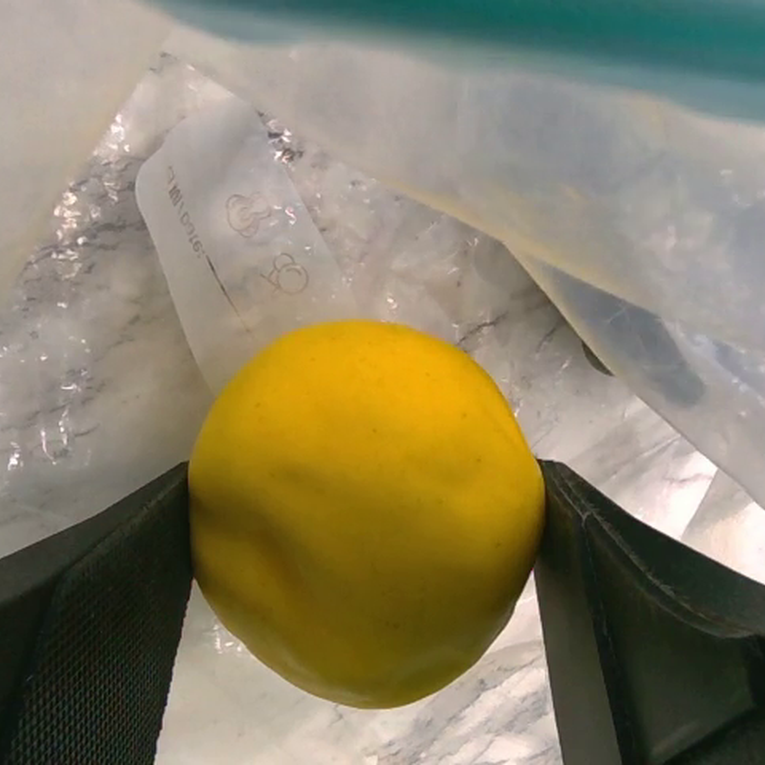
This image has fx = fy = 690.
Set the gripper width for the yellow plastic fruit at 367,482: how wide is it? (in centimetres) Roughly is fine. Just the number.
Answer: 6
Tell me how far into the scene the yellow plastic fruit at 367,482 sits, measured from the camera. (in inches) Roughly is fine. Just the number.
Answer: 4
